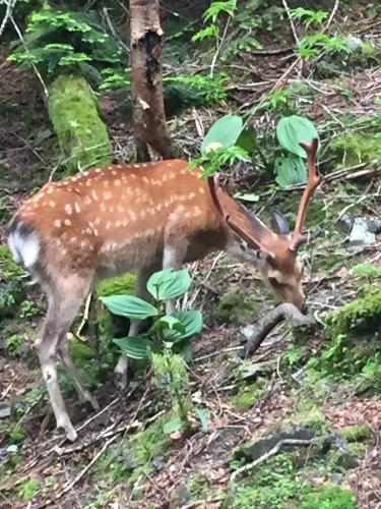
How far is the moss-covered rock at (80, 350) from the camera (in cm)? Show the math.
Edges: (79, 340), (79, 366)
True size ≈ 19.9 cm
Size in pixels = 366 − 340 = 26 px
Focal length ≈ 840 px
Depth = focal length × true size ÷ size in pixels = 840 × 19.9 ÷ 26 = 642.9 cm
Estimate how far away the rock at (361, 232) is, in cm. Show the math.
Edges: (361, 217), (361, 246)
True size ≈ 22.2 cm
Size in pixels = 246 − 217 = 29 px
Depth = focal length × true size ÷ size in pixels = 840 × 22.2 ÷ 29 = 643.0 cm
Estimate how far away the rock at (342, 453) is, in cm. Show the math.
Edges: (326, 436), (356, 466)
True size ≈ 19.2 cm
Size in pixels = √((356 − 326)² + (466 − 436)²) = 42 px
Depth = focal length × true size ÷ size in pixels = 840 × 19.2 ÷ 42 = 384.0 cm
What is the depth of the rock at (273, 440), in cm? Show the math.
Edges: (235, 458), (312, 429)
True size ≈ 39.1 cm
Size in pixels = √((312 − 235)² + (458 − 429)²) = 82 px
Depth = focal length × true size ÷ size in pixels = 840 × 39.1 ÷ 82 = 400.5 cm
